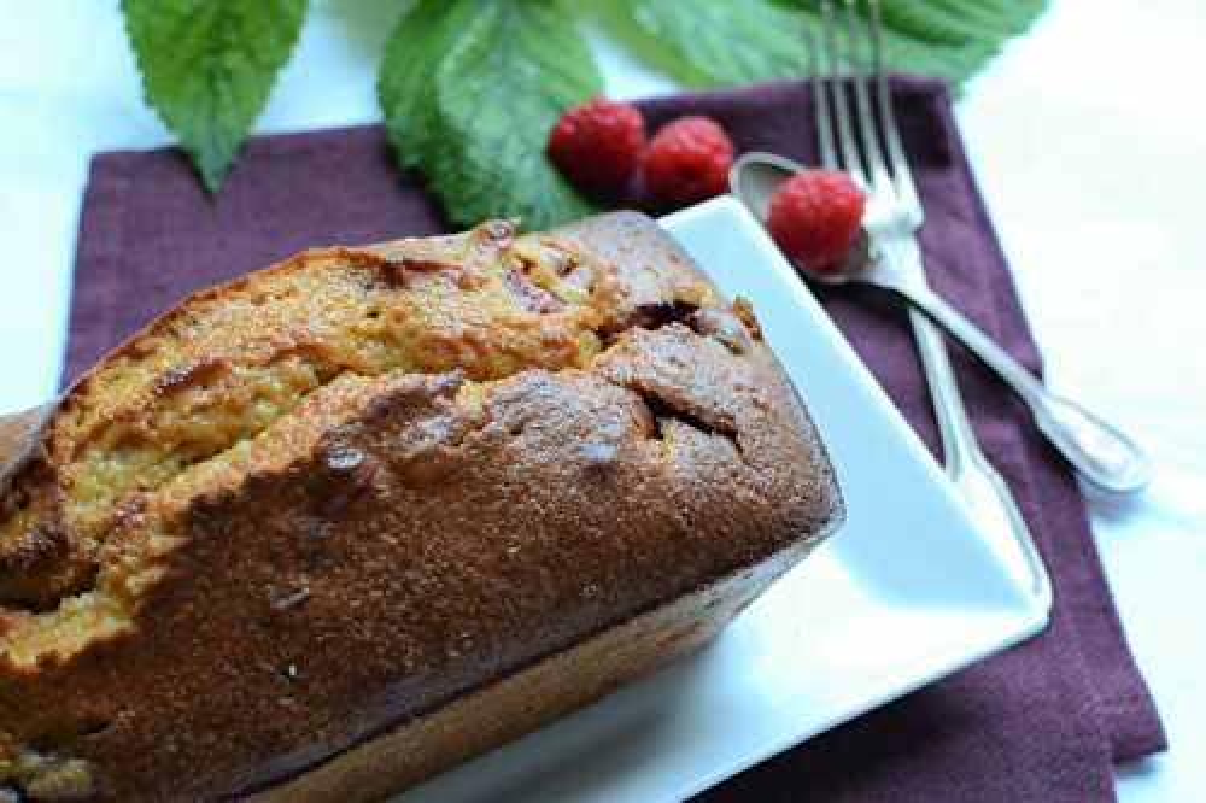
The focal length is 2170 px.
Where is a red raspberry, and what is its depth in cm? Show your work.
Location: (816, 218)
Edge pixels: (799, 261), (835, 172)
Apparent size = sqrt((835 - 799)**2 + (261 - 172)**2) = 96 px
Real size ~ 2.6 cm
Distance = focal length * real size / apparent size = 2170 * 2.6 / 96 = 58.8 cm
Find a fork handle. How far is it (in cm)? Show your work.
Location: (975, 464)
Edge pixels: (910, 309), (1043, 608)
Apparent size = sqrt((1043 - 910)**2 + (608 - 309)**2) = 327 px
Real size ~ 8.3 cm
Distance = focal length * real size / apparent size = 2170 * 8.3 / 327 = 55.1 cm
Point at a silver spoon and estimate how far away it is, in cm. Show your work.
Location: (1043, 403)
Edge pixels: (734, 162), (1144, 481)
Apparent size = sqrt((1144 - 734)**2 + (481 - 162)**2) = 519 px
Real size ~ 13.5 cm
Distance = focal length * real size / apparent size = 2170 * 13.5 / 519 = 56.4 cm
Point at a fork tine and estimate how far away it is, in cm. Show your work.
Location: (821, 97)
Edge pixels: (811, 25), (830, 170)
Apparent size = sqrt((830 - 811)**2 + (170 - 25)**2) = 146 px
Real size ~ 4.2 cm
Distance = focal length * real size / apparent size = 2170 * 4.2 / 146 = 62.4 cm
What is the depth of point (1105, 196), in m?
0.63
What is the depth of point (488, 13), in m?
0.62
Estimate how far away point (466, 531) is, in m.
0.45
